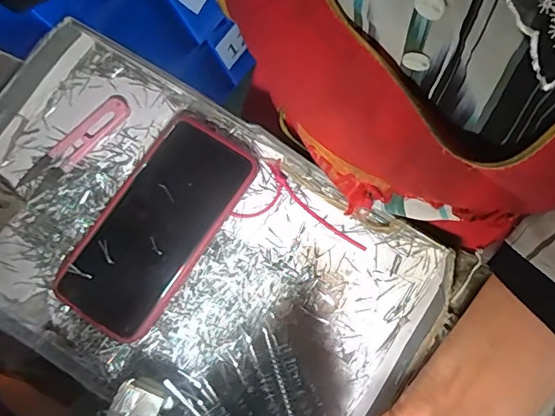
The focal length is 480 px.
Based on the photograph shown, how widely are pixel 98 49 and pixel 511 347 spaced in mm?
386

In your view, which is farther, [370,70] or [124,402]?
[124,402]

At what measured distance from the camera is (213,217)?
0.370 m

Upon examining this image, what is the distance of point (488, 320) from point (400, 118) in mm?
125

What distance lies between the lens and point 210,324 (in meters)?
0.367

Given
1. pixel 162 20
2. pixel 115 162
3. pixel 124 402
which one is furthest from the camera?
pixel 162 20

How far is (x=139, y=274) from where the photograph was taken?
370 millimetres

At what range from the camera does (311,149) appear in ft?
1.095

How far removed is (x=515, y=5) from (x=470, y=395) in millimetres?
189

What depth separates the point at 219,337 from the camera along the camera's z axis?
36.4cm

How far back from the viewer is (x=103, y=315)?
0.367m

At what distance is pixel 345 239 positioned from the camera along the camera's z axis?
14.38 inches

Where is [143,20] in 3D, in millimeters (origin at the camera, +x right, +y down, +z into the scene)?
(-191, -277, 754)

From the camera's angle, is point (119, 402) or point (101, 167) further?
point (101, 167)

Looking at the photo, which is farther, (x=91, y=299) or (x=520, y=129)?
(x=91, y=299)

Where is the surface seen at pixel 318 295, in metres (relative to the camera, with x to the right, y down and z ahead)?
(0.032, 0.065, 0.360)

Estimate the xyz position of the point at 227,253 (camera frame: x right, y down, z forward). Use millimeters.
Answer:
(-35, 34, 378)

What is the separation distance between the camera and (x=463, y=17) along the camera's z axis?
0.568 ft

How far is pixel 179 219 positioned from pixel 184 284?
0.157 feet

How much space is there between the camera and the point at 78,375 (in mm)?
362

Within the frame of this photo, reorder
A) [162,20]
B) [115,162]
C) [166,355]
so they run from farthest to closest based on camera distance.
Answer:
[162,20]
[115,162]
[166,355]

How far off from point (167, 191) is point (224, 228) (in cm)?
4.9

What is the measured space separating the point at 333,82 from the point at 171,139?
0.547ft
